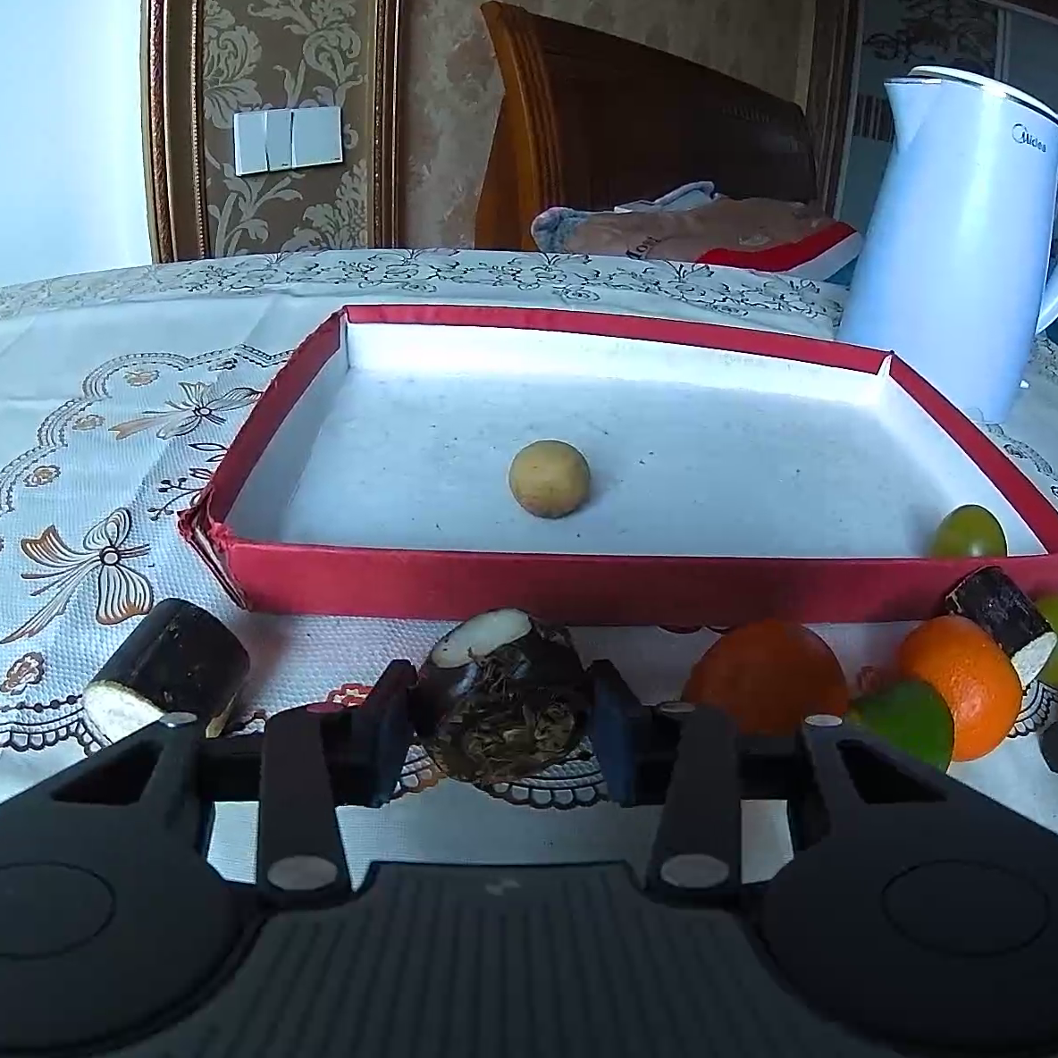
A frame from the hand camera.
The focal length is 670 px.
### Filling the blank in 'the green tomato at (968, 532) is to the ___ of the longan', which word makes it false, left or right?
Left.

### Reading the picture like a line of English text, which of the longan or the green tomato at (968, 532) would you reach first?
The longan.

